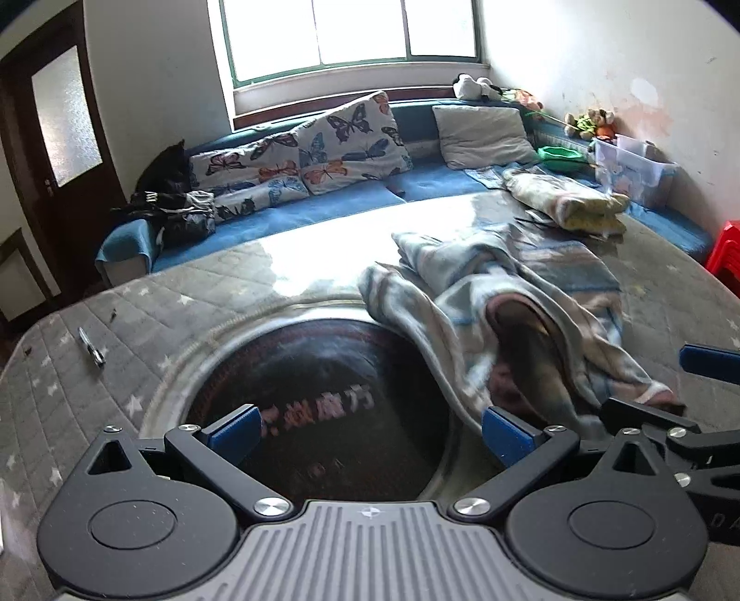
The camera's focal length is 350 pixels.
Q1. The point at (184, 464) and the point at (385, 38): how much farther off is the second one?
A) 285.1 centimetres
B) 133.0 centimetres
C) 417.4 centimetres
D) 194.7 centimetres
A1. D

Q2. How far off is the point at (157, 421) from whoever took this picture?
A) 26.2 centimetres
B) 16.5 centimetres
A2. A

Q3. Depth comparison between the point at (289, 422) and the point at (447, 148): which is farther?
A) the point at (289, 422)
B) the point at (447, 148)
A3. B

